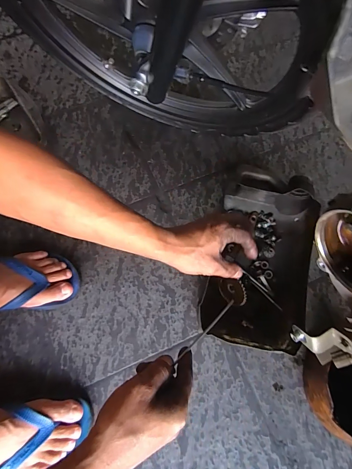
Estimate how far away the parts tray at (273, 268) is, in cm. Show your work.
Edges: (273, 173), (239, 345)
True size ≈ 32.6 cm
Size in the image = √((273 − 239)² + (345 − 173)²) = 175 px
Focal length ≈ 280 px
Distance = focal length × true size / size in the image = 280 × 32.6 / 175 = 52.2 cm
